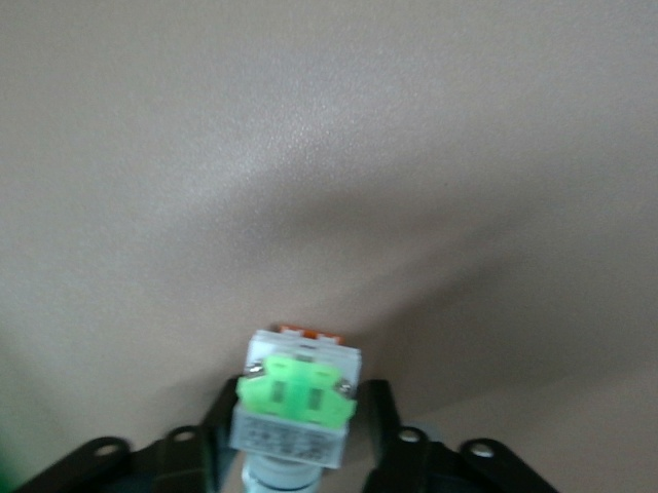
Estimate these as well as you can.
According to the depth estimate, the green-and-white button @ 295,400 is 5.2 inches from the camera.
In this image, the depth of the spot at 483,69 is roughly 5.2 inches.
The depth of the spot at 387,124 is 5.4 inches.
